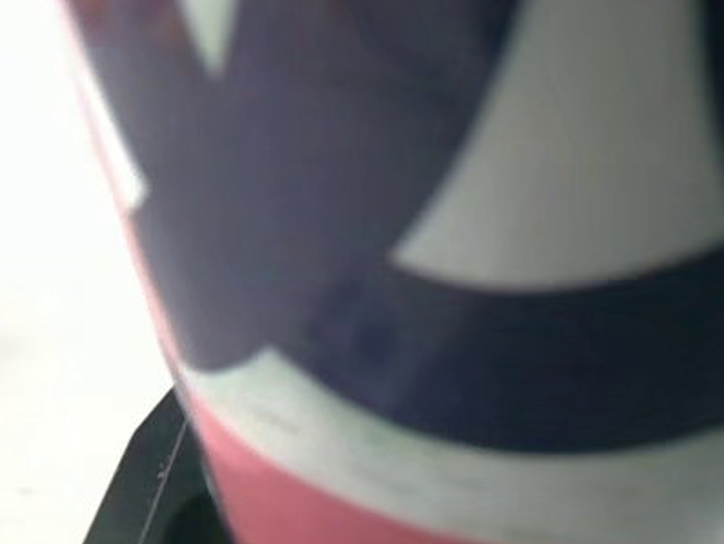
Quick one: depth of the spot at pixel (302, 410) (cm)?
7.2 cm

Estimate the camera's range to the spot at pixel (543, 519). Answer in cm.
6.7 cm

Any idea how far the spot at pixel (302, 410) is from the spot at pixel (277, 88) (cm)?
3.2 cm

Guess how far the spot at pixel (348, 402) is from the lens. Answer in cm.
7.0 cm

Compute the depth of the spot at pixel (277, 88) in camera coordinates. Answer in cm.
5.9 cm

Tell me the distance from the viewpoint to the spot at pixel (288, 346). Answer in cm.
7.2 cm

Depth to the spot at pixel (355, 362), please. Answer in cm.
6.9 cm

